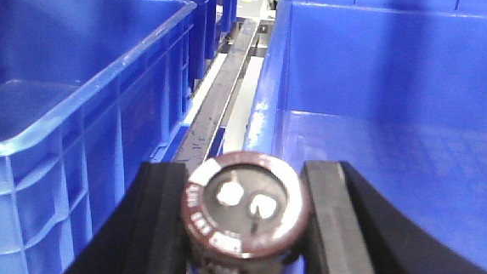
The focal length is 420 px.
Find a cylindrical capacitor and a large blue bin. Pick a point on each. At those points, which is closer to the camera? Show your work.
Cylindrical capacitor: at (245, 202), depth ≈ 9.2 cm
Large blue bin: at (80, 71), depth ≈ 65.2 cm
Depths: 9.2 < 65.2
Closer to the camera: cylindrical capacitor
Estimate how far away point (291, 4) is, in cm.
55.4
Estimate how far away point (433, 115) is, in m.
0.582
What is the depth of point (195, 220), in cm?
8.7
